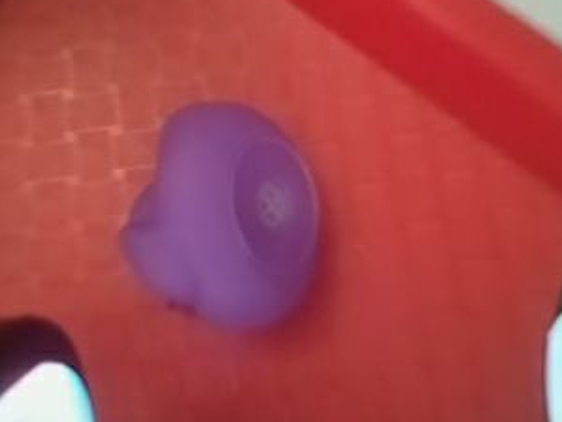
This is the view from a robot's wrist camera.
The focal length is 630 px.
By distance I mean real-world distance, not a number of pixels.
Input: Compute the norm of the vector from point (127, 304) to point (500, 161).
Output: 8.0 cm
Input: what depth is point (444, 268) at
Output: 12.4 cm
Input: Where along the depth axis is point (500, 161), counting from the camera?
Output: 12.5 cm
